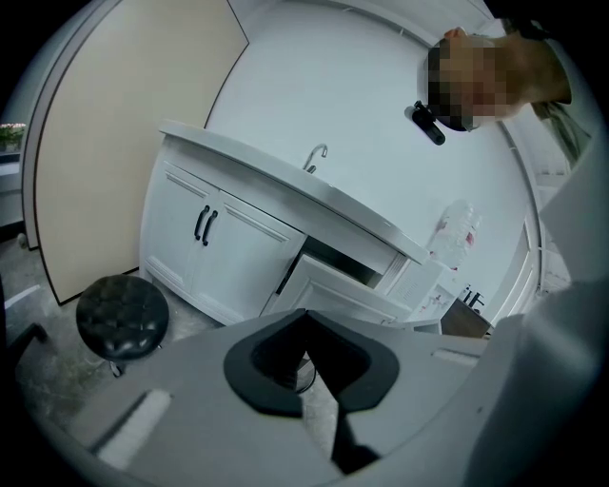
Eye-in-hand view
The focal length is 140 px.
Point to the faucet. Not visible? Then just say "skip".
(306, 165)
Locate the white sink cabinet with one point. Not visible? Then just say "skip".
(206, 248)
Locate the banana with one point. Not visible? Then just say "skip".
skip
